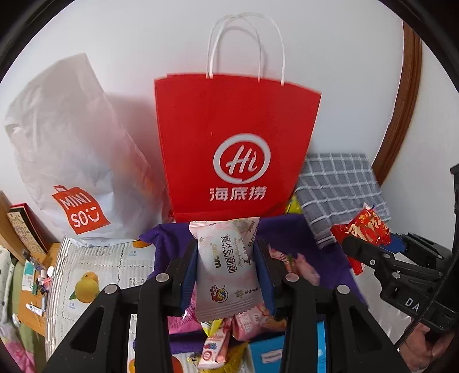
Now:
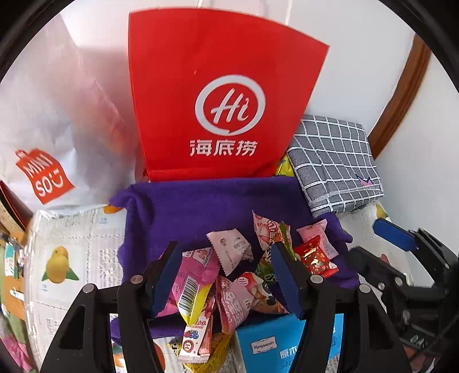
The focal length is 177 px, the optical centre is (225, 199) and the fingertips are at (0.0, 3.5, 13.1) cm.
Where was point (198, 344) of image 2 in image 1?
[216, 354]
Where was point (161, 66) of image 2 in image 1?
[183, 129]
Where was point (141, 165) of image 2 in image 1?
[167, 207]
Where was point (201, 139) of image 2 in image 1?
[219, 187]
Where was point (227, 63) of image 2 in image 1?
[237, 124]
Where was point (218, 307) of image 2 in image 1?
[232, 321]
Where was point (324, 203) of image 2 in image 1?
[328, 235]
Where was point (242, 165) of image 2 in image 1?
[255, 207]
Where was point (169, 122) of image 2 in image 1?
[192, 175]
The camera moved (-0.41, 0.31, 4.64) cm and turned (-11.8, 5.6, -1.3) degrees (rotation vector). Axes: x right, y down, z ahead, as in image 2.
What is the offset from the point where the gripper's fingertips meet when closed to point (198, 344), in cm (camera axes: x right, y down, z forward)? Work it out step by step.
Same point in image 1: (216, 354)
Lens distortion: too large to triangulate
Depth: about 11.7 cm
Right of the camera: about -2.4 cm
Down from the camera: about 13.1 cm
Offset = (right, down, depth) - fingertips = (-2.4, 13.1, 11.7) - (0.0, 3.5, 13.1) = (-2.4, 9.6, -1.4) cm
Between the fingers? no
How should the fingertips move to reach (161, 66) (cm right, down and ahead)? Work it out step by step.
Same point in image 1: (183, 129)
Lens distortion: too large to triangulate
Depth: about 12.7 cm
Right of the camera: about -6.3 cm
Down from the camera: about -13.0 cm
Offset = (right, down, depth) - fingertips = (-6.3, -13.0, 12.7) - (0.0, 3.5, 13.1) = (-6.3, -16.5, -0.4) cm
Between the fingers? no
